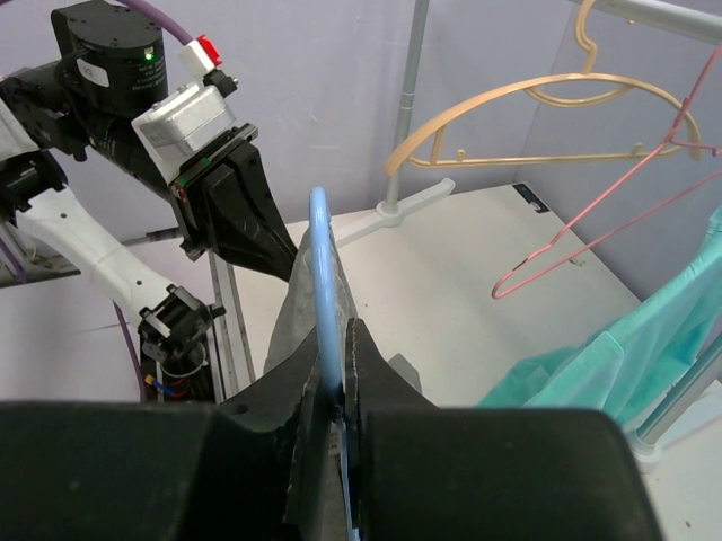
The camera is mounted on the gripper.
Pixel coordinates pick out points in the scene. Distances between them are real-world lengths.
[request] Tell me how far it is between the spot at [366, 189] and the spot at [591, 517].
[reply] ~952 mm
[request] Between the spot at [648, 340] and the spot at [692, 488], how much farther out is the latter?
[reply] ~232 mm
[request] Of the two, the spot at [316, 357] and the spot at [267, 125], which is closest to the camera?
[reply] the spot at [316, 357]
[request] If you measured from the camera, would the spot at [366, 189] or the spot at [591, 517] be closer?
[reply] the spot at [591, 517]
